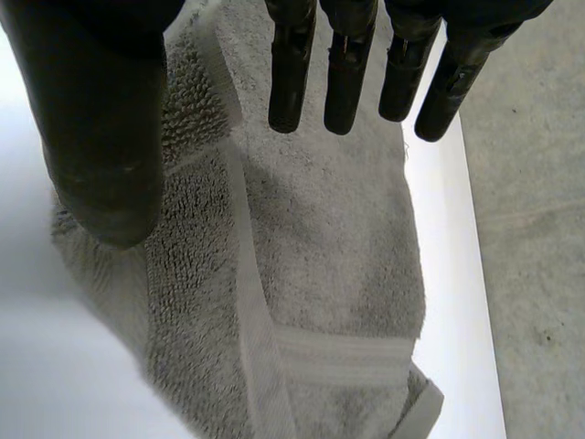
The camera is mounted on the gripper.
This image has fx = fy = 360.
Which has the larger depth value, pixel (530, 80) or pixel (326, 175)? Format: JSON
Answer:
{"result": "pixel (530, 80)"}
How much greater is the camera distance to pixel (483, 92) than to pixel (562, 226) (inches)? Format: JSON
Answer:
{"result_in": 7.0}
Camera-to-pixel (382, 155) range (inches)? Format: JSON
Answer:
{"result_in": 14.6}
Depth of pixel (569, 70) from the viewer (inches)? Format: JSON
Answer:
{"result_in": 25.7}
